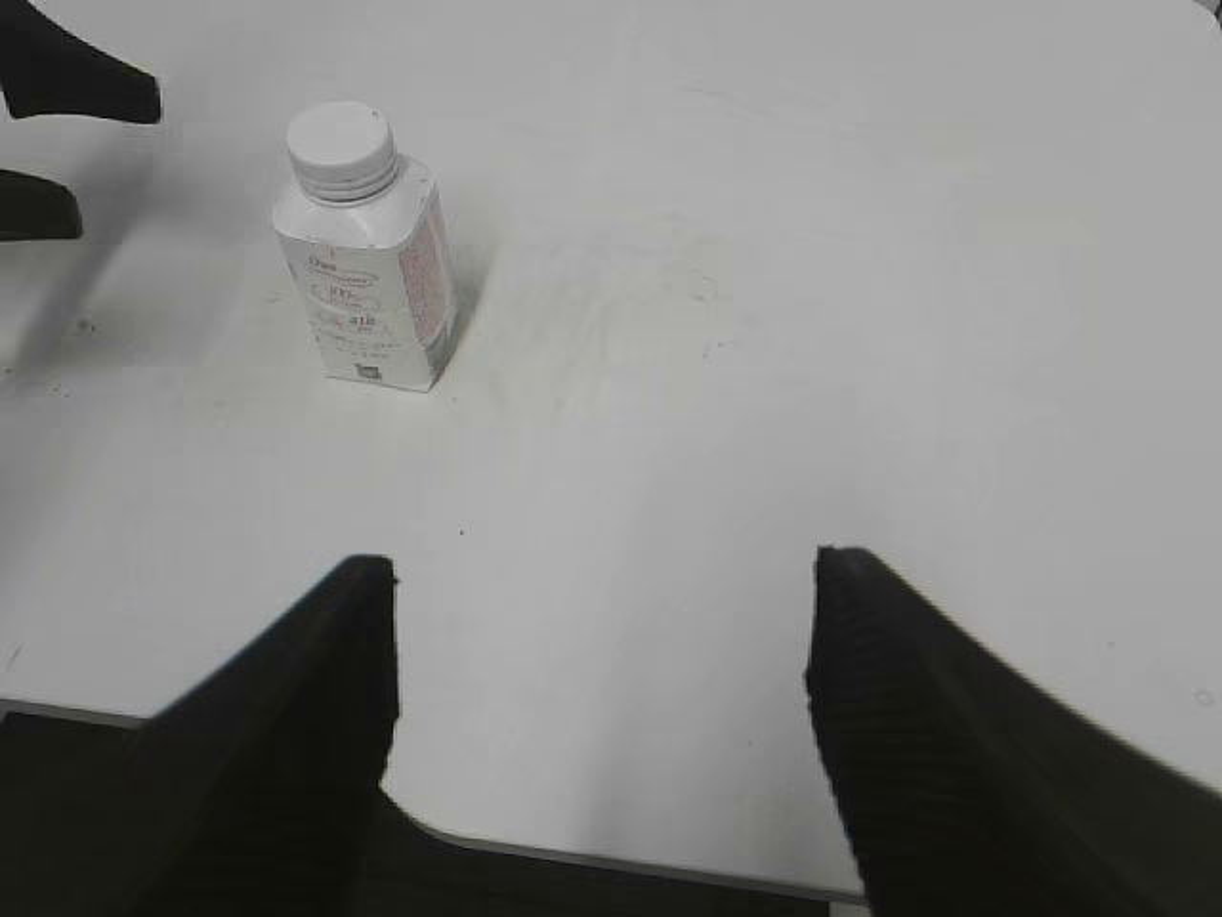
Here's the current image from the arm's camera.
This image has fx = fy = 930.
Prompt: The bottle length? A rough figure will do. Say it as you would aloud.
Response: Twelve centimetres.

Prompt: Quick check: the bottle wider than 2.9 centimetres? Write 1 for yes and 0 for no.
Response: 1

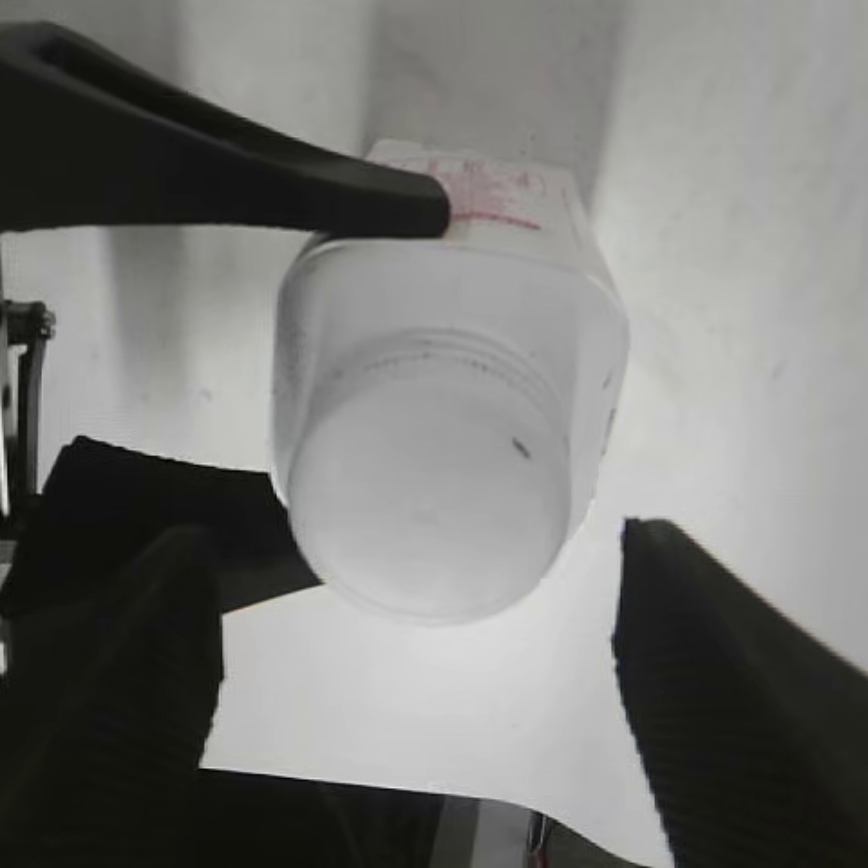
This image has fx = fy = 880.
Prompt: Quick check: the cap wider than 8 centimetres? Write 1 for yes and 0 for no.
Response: 0

